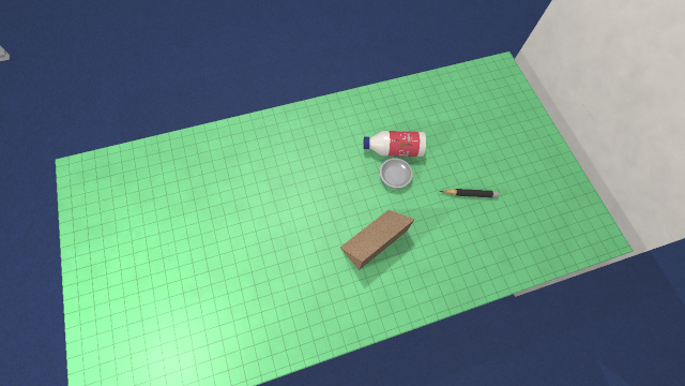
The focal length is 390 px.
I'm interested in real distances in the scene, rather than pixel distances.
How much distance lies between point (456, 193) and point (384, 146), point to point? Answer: 0.207 m
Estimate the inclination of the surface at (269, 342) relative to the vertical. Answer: 90 degrees
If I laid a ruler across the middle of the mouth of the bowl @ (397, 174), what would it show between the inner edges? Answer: 0.073 m
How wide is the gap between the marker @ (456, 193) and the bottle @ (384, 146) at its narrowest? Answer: 0.095 m
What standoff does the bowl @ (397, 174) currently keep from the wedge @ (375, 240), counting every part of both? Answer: 0.053 m
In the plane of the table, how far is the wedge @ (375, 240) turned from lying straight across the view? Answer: 39 degrees
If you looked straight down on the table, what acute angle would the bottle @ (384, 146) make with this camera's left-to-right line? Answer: 0 degrees
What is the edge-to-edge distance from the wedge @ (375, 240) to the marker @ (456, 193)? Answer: 0.126 m
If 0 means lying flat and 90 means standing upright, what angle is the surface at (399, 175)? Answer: 2 degrees
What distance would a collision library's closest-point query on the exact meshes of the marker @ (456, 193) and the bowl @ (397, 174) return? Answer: 0.074 m
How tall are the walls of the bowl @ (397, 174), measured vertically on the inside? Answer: 0.016 m
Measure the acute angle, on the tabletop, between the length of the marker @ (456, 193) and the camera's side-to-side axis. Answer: 2 degrees
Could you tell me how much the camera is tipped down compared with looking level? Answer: 66 degrees
